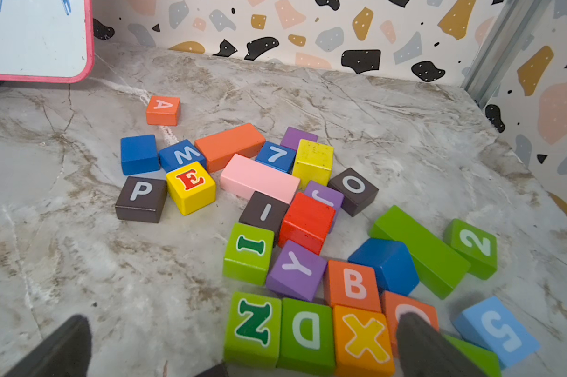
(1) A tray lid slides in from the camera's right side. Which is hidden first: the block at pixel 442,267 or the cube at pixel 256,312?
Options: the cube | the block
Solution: the block
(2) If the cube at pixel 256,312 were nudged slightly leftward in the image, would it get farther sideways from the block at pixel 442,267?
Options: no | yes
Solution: yes
